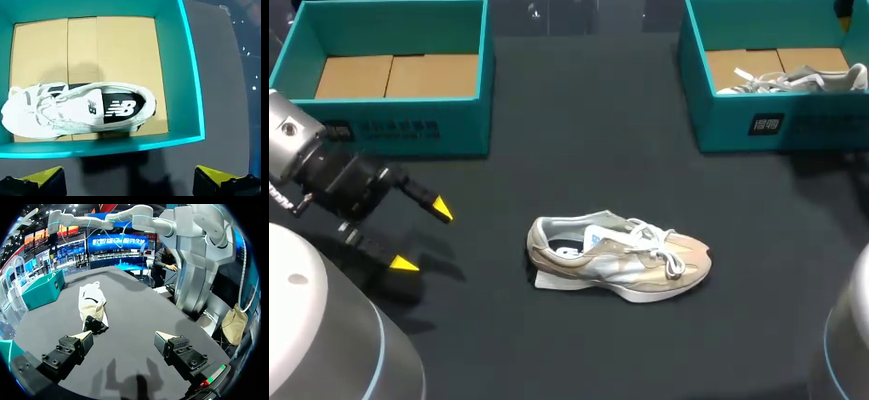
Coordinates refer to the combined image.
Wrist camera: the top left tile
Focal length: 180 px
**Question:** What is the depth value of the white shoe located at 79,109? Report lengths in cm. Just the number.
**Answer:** 27.1

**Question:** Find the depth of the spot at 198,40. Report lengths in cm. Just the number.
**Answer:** 45.4

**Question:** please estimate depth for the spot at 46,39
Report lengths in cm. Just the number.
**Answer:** 36.8

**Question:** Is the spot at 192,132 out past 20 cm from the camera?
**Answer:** yes

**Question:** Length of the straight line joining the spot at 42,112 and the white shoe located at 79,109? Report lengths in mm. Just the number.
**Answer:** 64

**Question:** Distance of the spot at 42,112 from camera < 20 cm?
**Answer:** no

